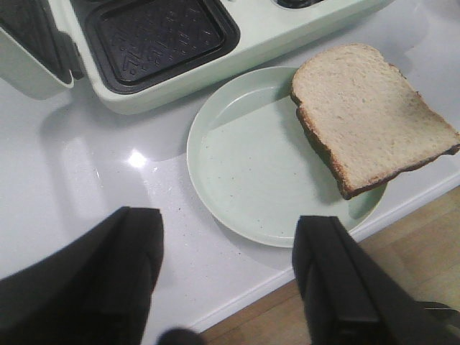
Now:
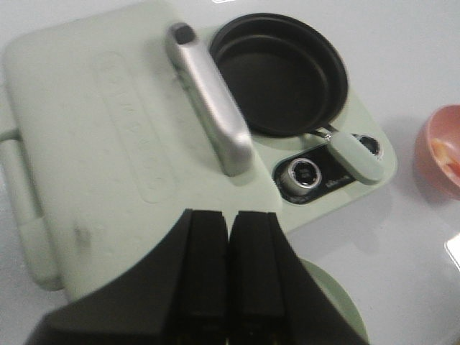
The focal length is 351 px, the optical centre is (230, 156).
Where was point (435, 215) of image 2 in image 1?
out of view
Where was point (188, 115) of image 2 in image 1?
out of view
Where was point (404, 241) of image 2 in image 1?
[442, 57]
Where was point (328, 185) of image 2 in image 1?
out of view
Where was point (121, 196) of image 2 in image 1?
out of view
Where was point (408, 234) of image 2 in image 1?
[448, 50]
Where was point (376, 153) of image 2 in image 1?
out of view
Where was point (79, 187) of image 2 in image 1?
out of view
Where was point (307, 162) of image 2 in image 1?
out of view
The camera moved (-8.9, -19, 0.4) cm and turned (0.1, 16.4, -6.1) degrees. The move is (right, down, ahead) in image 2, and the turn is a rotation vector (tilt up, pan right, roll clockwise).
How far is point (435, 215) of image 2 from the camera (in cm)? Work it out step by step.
Same point in image 1: out of view, so can't triangulate
Depth by eye ≈ 45.4 cm
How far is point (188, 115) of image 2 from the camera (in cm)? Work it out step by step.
Same point in image 1: out of view, so can't triangulate
Depth by eye ≈ 29.1 cm
